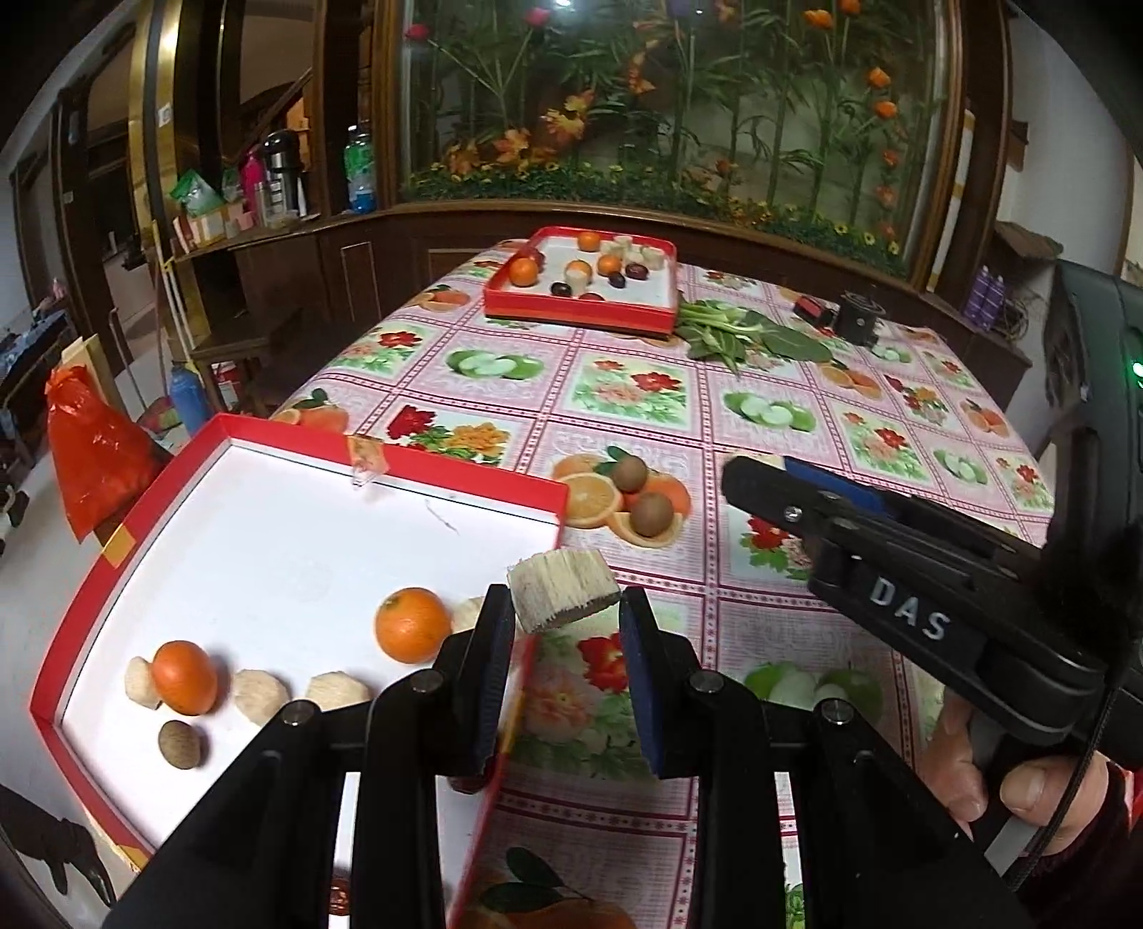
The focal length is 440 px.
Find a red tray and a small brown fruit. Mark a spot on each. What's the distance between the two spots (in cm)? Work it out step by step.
Red tray: at (649, 311), depth ~ 40.1 cm
Small brown fruit: at (652, 511), depth ~ 23.8 cm
Difference across the image ~ 18.6 cm
Depth difference = 40.1 - 23.8 = 16.3 cm
Total distance = sqrt(difference across the image**2 + depth difference**2) = sqrt(18.6**2 + 16.3**2) = 24.7 cm
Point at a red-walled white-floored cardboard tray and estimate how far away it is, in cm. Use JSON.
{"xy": [259, 556], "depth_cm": 20.1}
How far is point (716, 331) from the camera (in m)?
0.440
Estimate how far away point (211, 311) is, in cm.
137.6
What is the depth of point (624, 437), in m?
0.308
